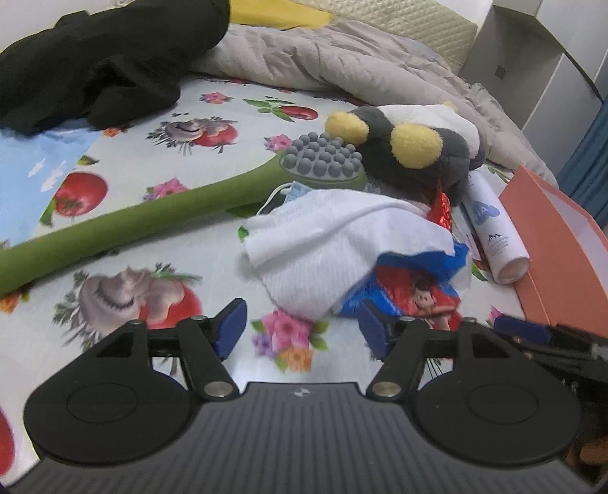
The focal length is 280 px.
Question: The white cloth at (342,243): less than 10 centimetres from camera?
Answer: No.

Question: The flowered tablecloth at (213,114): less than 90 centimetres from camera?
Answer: Yes.

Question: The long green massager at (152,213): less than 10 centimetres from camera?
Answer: No.

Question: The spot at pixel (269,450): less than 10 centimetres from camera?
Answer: Yes.

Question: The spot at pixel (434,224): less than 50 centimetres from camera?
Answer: Yes.

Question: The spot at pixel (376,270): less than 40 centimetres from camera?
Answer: Yes.

